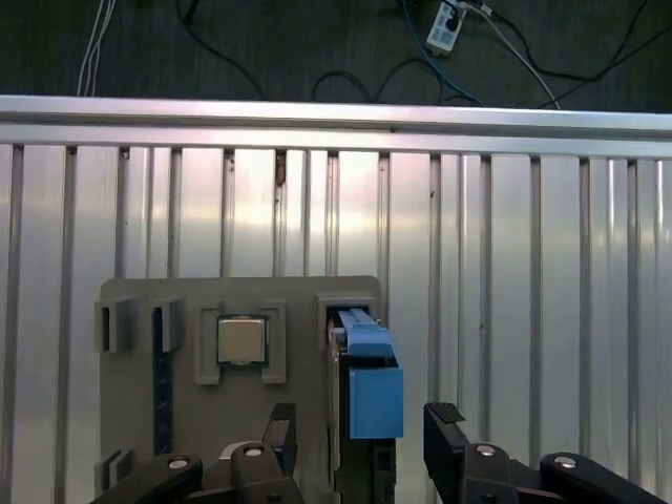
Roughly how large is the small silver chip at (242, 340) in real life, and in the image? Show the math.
True span ≈ 3.3 cm
Edge pixels: (217, 340), (265, 340)
Span in pixels = 265 - 217 = 48 px
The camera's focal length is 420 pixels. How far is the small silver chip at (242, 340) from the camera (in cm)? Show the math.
Distance = focal length · true span / span in pixels = 420 · 3.3 / 48 = 28.9 cm
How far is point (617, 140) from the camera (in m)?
0.334
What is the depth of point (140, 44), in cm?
116.2
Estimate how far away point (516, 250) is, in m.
0.323
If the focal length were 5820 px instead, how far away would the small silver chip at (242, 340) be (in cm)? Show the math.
Distance = focal length · true span / span in pixels = 5820 · 3.3 / 48 = 400.1 cm
